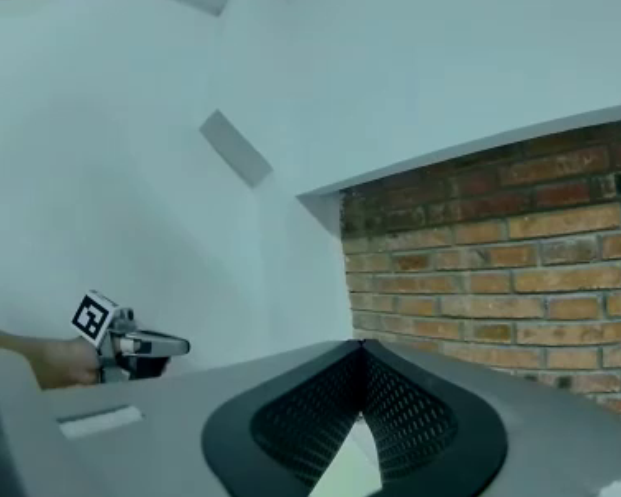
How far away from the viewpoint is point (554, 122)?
0.231 meters

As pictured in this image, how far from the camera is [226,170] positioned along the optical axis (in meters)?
0.734

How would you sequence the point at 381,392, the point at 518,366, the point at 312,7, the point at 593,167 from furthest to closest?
the point at 312,7 > the point at 518,366 > the point at 593,167 > the point at 381,392

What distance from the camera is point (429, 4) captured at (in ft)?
1.055

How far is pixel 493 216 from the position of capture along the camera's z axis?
1.406 feet

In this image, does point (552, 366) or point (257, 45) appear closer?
point (552, 366)

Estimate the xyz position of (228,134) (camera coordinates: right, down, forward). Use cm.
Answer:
(-22.8, -29.7, 62.6)

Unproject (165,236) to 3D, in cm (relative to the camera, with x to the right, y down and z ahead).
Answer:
(-38.0, -2.6, 63.3)

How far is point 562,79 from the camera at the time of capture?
0.632 feet

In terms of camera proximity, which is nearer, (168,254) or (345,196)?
(168,254)

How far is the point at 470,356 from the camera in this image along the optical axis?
49.2 cm

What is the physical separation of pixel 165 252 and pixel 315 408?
66.6cm

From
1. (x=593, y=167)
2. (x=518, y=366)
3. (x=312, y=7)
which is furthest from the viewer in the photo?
(x=312, y=7)

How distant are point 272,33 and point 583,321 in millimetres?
1139

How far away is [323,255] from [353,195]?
20.4 cm

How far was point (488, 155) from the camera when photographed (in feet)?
1.369

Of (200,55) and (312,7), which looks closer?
(312,7)

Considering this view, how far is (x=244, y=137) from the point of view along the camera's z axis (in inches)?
24.03

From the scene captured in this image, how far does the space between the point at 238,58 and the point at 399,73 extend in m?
0.470

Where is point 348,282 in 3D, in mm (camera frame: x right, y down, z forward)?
(116, 107, 773)

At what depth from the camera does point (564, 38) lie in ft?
0.553

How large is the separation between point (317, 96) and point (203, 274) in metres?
0.564

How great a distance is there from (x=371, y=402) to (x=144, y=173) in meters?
0.729
